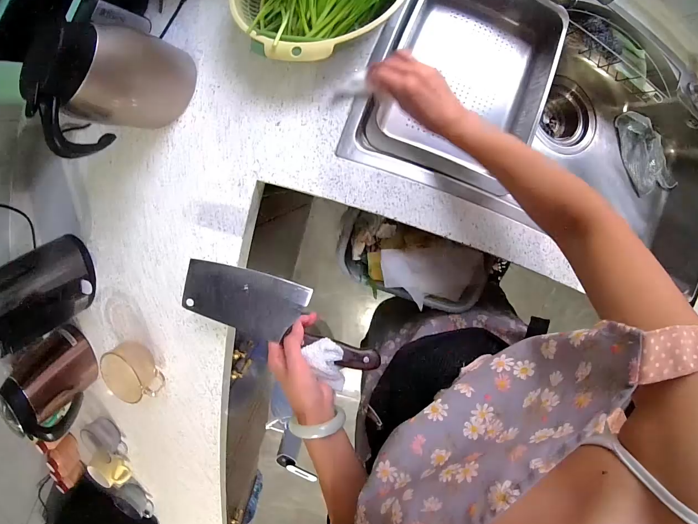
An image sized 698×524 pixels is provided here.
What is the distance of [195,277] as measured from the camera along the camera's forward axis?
0.420 m

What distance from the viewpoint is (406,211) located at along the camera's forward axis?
0.454 m

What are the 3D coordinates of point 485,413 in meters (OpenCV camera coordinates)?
(0.111, 0.124, 0.242)

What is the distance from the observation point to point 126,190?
474 mm

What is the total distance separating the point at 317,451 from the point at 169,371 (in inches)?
13.74

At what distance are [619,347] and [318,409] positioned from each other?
13.07 inches

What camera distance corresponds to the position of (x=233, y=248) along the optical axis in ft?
1.594

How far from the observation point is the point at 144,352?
525mm

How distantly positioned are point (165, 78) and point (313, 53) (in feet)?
0.837

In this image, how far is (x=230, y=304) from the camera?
42.0 cm

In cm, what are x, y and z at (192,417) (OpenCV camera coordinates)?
(-31.8, 29.4, 57.1)

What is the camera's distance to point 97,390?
58.6 cm

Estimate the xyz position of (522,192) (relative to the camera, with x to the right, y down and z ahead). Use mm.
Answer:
(181, -78, 322)

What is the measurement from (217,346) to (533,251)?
1.715ft

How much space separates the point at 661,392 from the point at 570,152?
2.159ft

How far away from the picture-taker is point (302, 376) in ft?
1.253

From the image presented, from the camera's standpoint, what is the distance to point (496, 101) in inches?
19.71

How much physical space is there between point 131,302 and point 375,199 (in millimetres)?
462
